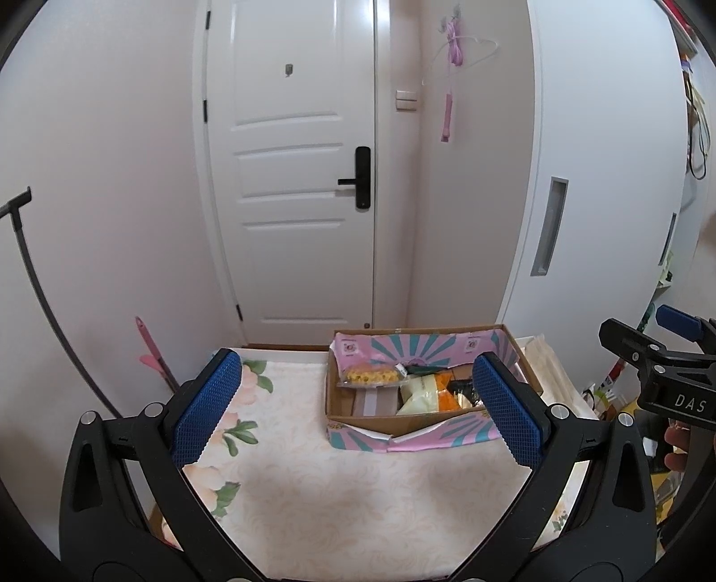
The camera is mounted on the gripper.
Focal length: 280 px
Is it the point at (249, 258) or the floral-cloth table seen at (313, 482) that's closer to the camera? the floral-cloth table seen at (313, 482)
How far apart, point to point, are the floral-cloth table seen at (313, 482) and the cardboard box seen at (353, 420) (centimeters)? about 12.9 centimetres
Length of the straight line joining the point at (232, 184) and the point at (215, 205) (centimeters)? about 14.1 centimetres
Looking at this photo, what's the depth of the cardboard box seen at (353, 420) (centimeters)? about 30.6 centimetres
